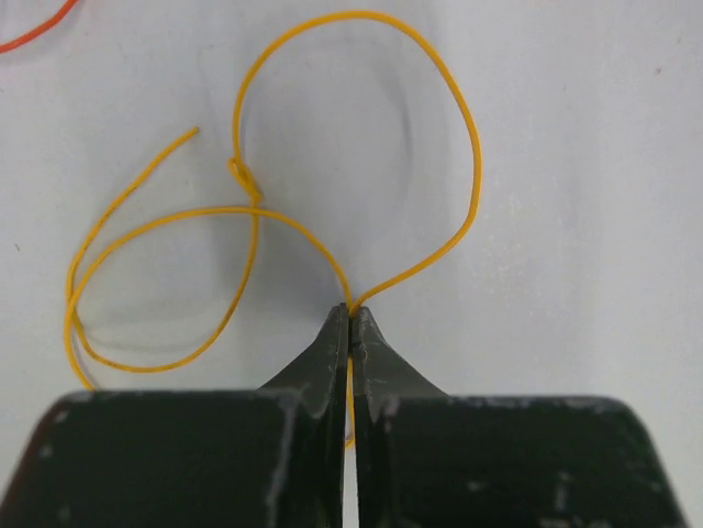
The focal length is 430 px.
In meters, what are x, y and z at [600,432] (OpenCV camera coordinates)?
(0.019, 0.013, 0.033)

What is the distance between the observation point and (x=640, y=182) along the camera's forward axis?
0.478ft

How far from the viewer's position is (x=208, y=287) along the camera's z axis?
5.96 inches

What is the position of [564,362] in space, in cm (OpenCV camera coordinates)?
(7.7, 3.5, 15.8)

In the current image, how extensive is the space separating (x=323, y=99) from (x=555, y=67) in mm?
76

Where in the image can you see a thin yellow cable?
(471, 165)

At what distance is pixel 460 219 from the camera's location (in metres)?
0.148

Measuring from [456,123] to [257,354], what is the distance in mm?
106

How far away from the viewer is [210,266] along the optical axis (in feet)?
0.492

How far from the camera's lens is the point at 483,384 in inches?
6.26

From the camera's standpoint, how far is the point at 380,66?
0.138m

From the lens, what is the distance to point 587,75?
139mm

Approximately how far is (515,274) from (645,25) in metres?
0.089

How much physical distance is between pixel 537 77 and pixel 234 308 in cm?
12.9

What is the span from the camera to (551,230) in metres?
0.149
